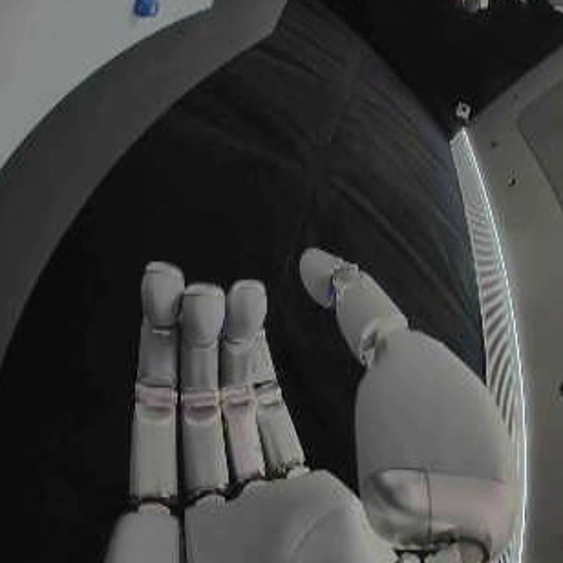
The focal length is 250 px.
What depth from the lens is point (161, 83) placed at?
0.316 m

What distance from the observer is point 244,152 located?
0.891 m

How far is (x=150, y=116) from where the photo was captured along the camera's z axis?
0.338 metres

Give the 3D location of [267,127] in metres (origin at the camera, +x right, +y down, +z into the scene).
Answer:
(-0.066, -0.532, 1.002)

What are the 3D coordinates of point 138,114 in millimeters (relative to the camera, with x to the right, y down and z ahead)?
(-207, -198, 301)

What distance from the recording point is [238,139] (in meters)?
0.895

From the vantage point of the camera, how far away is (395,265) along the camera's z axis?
1191mm

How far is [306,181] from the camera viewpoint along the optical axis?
101.3cm

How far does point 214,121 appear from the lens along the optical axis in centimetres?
86.6

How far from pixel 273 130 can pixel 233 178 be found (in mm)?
321

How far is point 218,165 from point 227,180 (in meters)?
0.056

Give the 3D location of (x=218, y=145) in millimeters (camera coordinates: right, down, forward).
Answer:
(-228, -394, 840)

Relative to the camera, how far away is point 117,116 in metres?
0.259

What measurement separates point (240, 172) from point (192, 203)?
212 mm

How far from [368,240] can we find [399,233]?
32.5 centimetres

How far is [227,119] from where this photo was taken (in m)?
0.898
